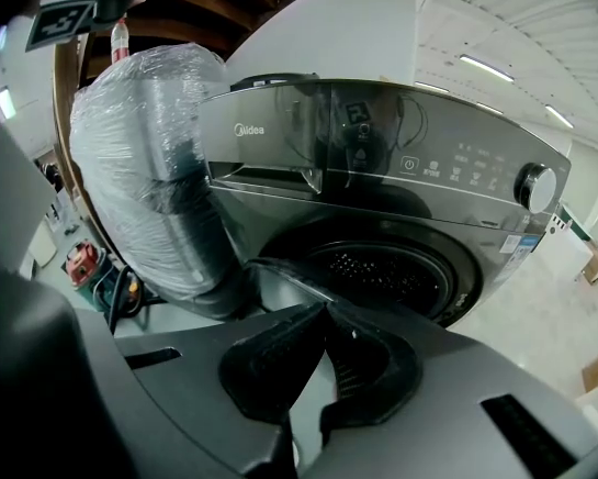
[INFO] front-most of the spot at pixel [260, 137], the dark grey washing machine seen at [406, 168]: the dark grey washing machine seen at [406, 168]
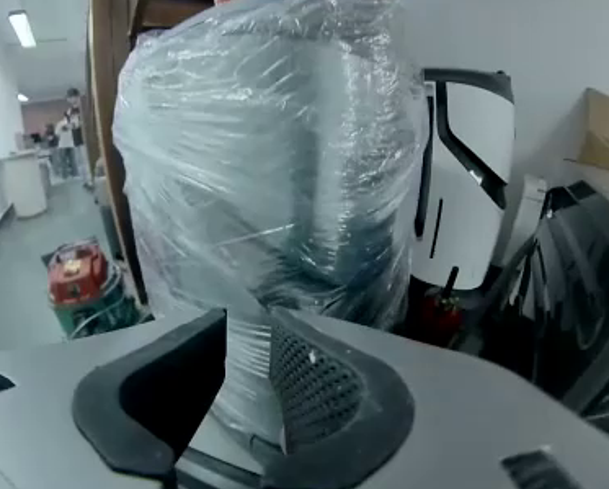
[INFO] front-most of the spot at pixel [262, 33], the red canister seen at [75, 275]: the spot at pixel [262, 33]
